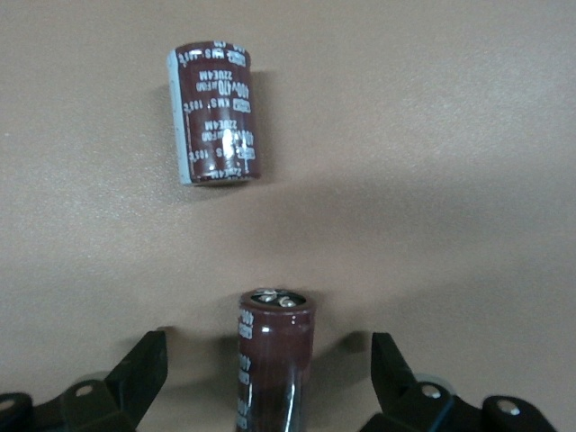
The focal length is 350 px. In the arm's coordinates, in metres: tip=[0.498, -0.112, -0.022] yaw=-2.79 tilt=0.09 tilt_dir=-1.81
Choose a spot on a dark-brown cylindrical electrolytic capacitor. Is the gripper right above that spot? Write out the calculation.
Dark-brown cylindrical electrolytic capacitor: pixel (272, 379)
Where the gripper would land: (268, 351)
Offset right in the image ≈ 0.001 m
Offset up in the image ≈ 0.007 m, after correcting for the viewing angle (in raw pixels, the point is below the landing spot)
Image right, in the arm's axes = (cos(yaw), sin(yaw)) = (cos(-2.79), sin(-2.79)) = (-0.939, -0.344)
Image up, in the arm's axes = (-sin(yaw), cos(yaw)) = (0.344, -0.939)
Move = offset right × image right + offset up × image up = 0.001 × (-0.939, -0.344) + 0.007 × (0.344, -0.939) = (0.001, -0.007) m
Goal = tip + move = (0.498, -0.112) + (0.001, -0.007) = (0.499, -0.119) m
Distance to move = √(0.001² + (-0.007)²) = 0.007 m
Lined up (within 0.02 m)? 0.007 < 0.02, so yes
